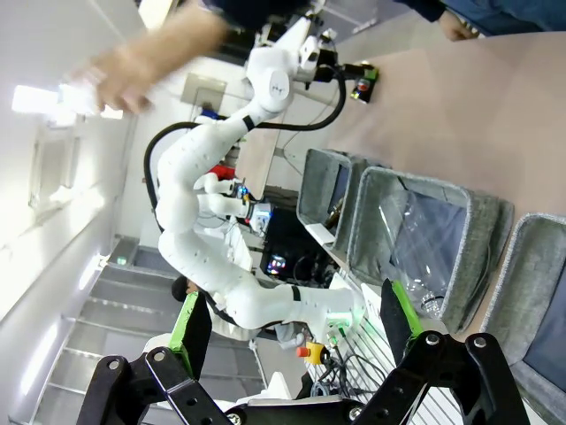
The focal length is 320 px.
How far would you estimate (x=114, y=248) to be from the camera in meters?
5.047

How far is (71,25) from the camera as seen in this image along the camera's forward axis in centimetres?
197.1

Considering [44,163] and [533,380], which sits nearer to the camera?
[533,380]

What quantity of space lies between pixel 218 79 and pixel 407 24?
4.452 metres

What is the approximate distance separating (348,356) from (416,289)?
44.8 cm

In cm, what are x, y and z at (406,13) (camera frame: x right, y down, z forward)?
(95.1, -158.4, 201.8)

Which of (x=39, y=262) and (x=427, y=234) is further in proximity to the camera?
(x=39, y=262)

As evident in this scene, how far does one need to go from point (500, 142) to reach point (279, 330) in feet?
8.215

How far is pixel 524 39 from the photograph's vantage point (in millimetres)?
367

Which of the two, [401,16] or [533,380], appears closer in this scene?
[533,380]

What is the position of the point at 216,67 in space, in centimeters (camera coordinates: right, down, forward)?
(-128.6, -288.9, 564.0)

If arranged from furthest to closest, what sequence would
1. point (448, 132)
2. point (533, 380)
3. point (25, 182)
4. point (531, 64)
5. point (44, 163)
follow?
point (44, 163)
point (25, 182)
point (448, 132)
point (531, 64)
point (533, 380)

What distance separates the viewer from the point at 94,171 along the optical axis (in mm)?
3605

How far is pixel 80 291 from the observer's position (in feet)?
11.728

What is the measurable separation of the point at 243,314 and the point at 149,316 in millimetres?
3528

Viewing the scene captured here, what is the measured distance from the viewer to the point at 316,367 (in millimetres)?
1071

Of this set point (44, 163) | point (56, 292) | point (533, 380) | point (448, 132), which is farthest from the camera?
point (56, 292)

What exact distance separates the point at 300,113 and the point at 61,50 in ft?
6.889

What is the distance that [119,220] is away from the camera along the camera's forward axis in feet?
18.317

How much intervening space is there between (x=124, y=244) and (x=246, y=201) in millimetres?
4226

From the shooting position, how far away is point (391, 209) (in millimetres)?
638

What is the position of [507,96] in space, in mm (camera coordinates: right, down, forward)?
(369, -201, 415)

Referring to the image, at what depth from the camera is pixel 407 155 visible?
0.666m
